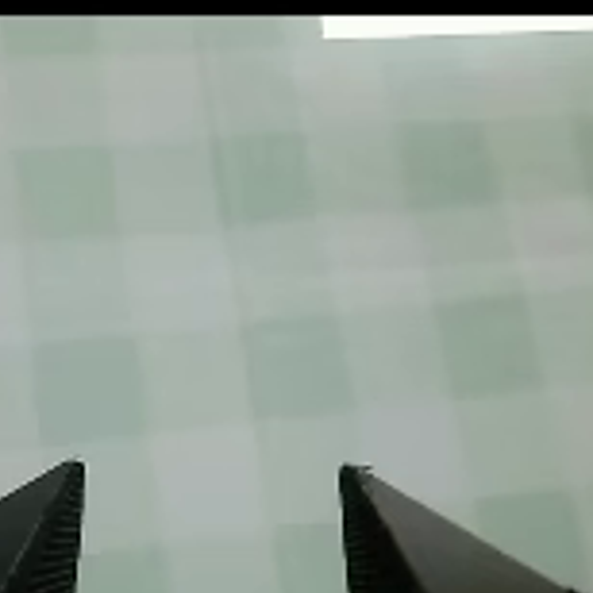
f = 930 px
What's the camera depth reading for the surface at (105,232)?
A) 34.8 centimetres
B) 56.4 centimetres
A
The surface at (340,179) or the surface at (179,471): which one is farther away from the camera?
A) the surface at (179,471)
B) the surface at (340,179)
B
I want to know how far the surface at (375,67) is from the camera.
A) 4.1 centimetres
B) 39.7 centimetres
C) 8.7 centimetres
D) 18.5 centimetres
B
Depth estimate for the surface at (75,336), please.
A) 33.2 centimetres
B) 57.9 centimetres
A
